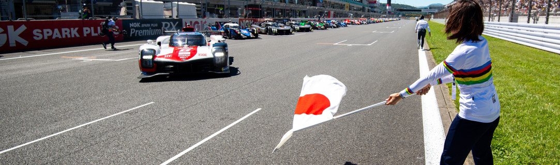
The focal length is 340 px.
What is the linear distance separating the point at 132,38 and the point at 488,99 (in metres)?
19.9

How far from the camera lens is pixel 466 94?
231cm

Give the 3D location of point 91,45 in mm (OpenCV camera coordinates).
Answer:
(-8967, -1769, 16203)

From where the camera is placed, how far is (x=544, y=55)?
1103 cm

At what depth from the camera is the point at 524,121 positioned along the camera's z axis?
4273 mm

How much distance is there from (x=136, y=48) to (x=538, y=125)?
14189 millimetres

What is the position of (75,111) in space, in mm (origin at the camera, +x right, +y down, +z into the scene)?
(-2997, 432, 5004)

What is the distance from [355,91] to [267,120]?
7.84 feet

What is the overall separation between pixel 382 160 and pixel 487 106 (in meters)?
1.32

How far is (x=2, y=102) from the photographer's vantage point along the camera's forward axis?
18.2 feet

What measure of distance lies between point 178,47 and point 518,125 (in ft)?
23.7

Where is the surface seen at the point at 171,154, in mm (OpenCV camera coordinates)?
(-1107, 733, 3477)

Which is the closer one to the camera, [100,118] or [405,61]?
[100,118]

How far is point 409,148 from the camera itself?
12.0ft

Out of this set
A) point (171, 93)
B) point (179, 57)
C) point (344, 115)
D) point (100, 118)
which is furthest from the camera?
point (179, 57)

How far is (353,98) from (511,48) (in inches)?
442

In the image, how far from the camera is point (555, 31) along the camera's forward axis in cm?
1171

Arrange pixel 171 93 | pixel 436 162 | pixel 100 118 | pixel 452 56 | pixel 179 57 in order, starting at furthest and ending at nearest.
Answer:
pixel 179 57
pixel 171 93
pixel 100 118
pixel 436 162
pixel 452 56

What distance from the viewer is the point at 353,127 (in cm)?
430

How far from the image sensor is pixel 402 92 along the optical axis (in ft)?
8.43

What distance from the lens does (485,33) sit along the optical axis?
23.1 metres

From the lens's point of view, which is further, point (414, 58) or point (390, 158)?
point (414, 58)

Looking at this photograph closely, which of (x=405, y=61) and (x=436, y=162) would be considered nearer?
(x=436, y=162)
